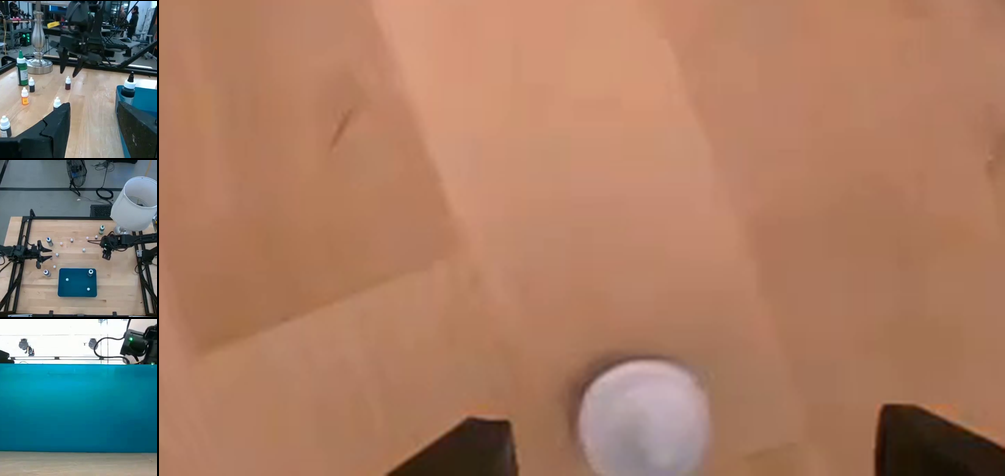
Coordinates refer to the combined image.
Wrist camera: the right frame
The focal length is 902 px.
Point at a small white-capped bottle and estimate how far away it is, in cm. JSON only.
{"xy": [643, 427], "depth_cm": 11.3}
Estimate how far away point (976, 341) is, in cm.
15.8
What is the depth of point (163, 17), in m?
0.150
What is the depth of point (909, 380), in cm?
15.6
